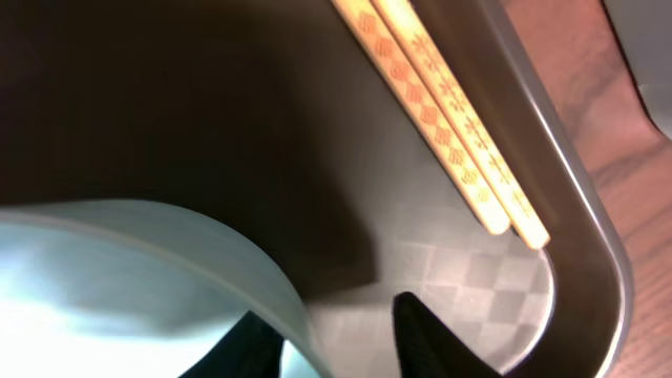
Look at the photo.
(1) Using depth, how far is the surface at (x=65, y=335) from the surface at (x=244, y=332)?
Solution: 75mm
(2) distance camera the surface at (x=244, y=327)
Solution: 72mm
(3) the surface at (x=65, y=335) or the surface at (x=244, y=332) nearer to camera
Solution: the surface at (x=244, y=332)
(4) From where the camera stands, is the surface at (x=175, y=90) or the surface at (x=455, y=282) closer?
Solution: the surface at (x=175, y=90)
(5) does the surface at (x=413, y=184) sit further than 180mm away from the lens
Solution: no
